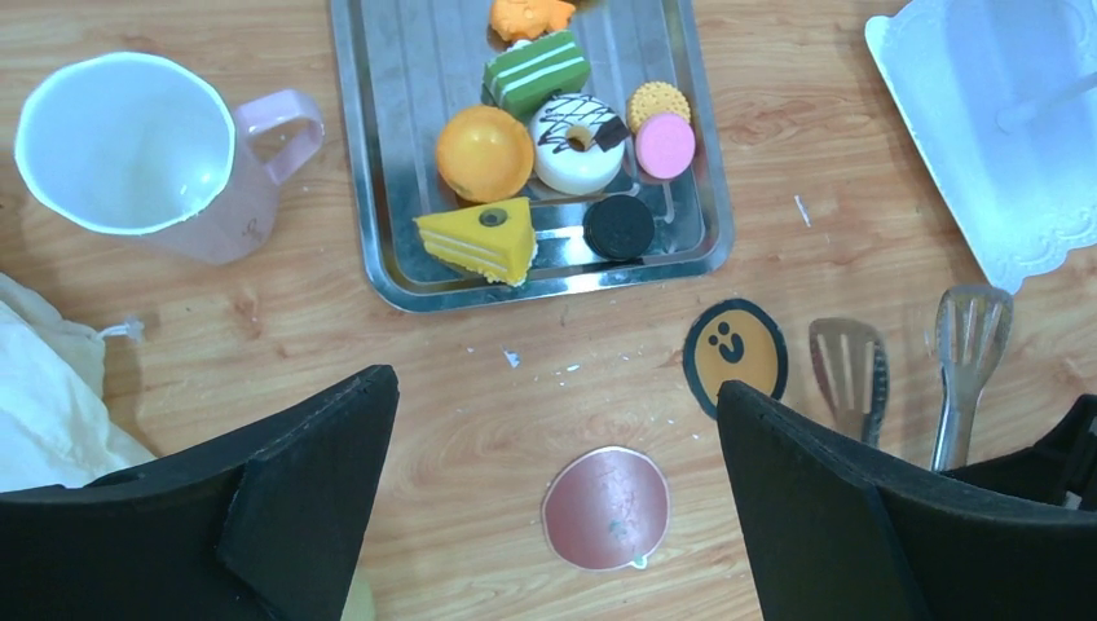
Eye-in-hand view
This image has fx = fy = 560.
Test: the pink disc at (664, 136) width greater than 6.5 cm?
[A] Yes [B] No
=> [B]
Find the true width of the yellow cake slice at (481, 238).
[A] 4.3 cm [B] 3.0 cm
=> [A]
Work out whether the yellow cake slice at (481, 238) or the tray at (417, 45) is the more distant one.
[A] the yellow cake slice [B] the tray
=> [B]
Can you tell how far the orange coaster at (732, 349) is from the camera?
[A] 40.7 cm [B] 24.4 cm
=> [A]
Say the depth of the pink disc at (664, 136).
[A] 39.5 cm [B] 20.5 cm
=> [A]
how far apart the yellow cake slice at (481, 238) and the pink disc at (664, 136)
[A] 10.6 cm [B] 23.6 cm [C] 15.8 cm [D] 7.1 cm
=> [C]
